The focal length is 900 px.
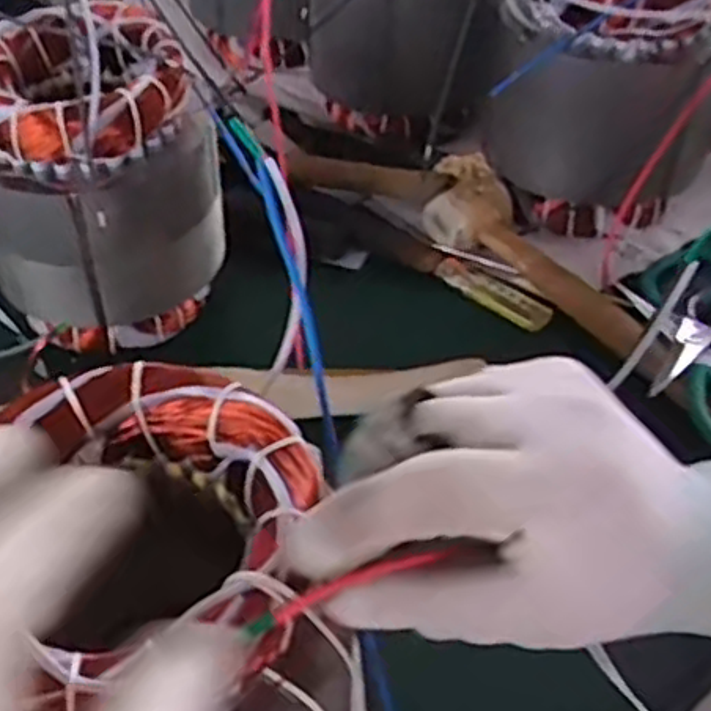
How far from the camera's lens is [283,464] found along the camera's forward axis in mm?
290

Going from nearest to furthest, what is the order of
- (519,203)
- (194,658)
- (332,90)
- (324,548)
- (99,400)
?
(194,658), (324,548), (99,400), (519,203), (332,90)

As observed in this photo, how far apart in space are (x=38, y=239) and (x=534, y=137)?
37.1cm

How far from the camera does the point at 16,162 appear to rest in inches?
20.11

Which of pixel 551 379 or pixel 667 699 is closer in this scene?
pixel 551 379

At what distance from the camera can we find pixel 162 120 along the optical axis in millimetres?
533

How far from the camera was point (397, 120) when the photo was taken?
0.780 metres

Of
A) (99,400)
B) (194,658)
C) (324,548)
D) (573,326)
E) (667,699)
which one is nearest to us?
(194,658)

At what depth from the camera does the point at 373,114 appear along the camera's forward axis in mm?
788

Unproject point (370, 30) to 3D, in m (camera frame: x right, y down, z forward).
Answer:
(0.010, -0.259, 0.743)

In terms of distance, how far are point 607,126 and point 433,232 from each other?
13.6cm

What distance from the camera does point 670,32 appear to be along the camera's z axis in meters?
0.612

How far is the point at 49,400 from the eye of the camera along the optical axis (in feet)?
1.014

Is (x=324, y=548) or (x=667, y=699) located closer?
(x=324, y=548)

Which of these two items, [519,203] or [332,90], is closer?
[519,203]

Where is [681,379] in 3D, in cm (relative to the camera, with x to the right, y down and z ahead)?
(19.4, 1.6, 56.1)

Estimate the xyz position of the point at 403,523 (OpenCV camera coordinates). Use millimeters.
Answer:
(13, 45, 242)

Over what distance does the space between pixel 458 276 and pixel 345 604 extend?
41.9 centimetres

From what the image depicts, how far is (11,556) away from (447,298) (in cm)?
49.8

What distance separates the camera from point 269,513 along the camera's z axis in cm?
27.7

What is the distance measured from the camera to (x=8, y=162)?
20.26 inches

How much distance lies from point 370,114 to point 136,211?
0.317 m

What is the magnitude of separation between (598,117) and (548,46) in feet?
0.195
